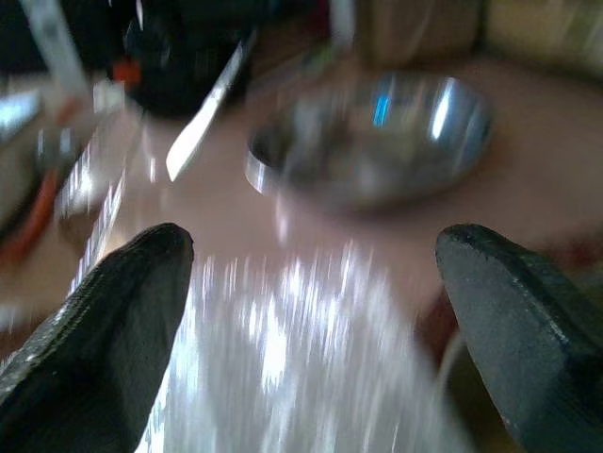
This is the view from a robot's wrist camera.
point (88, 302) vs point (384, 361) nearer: point (88, 302)
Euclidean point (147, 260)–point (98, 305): 0.6 inches
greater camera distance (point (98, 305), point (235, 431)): point (235, 431)
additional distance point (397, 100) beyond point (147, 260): 9.4 inches
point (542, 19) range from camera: 12.6 inches
